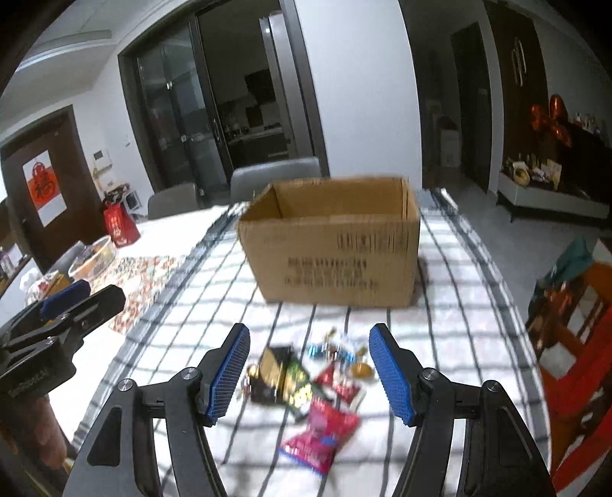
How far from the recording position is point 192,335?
35.3 centimetres

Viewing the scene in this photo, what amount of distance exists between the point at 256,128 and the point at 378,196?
150.14 inches

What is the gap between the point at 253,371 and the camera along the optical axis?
0.920 feet

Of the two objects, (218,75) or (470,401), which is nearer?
(470,401)

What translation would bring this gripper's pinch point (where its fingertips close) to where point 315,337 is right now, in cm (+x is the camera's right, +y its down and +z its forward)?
(0.8, 6.6, 18.7)

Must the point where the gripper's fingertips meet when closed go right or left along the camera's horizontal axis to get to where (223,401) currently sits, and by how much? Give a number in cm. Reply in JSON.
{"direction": "left", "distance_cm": 3.5}

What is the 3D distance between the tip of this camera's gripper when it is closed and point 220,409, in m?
0.070

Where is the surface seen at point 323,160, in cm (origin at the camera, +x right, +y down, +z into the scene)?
(9.0, -64.3, 137.6)

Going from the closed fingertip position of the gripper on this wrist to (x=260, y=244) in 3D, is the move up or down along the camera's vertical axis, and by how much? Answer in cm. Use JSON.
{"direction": "up", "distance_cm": 6.1}

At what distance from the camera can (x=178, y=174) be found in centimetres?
172.9

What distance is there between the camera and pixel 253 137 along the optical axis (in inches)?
122.46

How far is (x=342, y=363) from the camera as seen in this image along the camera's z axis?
0.276 meters

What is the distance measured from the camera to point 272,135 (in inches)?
120.15

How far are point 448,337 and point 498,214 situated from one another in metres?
2.297

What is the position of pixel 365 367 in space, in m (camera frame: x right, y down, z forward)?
(0.065, 0.122, 0.251)

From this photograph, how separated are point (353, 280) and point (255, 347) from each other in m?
0.167

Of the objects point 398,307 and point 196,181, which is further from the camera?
point 196,181

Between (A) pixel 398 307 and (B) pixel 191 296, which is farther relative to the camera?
(B) pixel 191 296

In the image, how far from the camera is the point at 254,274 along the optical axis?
347mm

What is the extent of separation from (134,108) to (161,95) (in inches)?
11.34

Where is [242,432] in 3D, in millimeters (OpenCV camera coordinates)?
(-79, 200, 217)

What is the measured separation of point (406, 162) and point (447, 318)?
4.139 ft

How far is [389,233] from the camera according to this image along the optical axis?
0.244m

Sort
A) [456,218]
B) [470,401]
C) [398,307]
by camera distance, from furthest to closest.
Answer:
[456,218] → [398,307] → [470,401]

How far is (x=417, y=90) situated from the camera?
0.962 metres

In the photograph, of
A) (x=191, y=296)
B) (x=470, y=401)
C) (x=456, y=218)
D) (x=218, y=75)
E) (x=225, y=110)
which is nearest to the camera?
(x=470, y=401)

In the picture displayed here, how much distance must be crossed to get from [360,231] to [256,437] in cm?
26.4
